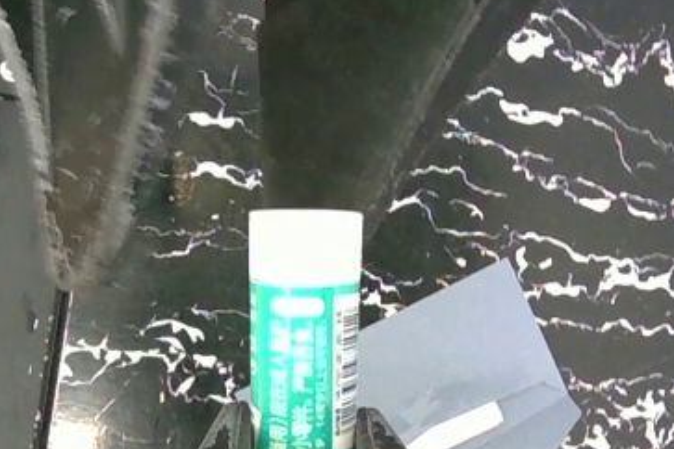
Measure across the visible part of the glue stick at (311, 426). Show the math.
True size ≈ 1.7 cm
Endpoints: (257, 426), (353, 426)
Apparent size = 353 − 257 = 96 px
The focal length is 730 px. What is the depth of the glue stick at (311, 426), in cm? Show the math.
Distance from the camera = focal length × true size ÷ apparent size = 730 × 1.7 ÷ 96 = 12.9 cm
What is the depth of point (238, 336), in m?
0.47
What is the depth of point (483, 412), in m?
0.51
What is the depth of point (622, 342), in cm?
54.9
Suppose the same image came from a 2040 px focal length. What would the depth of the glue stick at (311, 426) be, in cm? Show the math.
Distance from the camera = focal length × true size ÷ apparent size = 2040 × 1.7 ÷ 96 = 36.1 cm
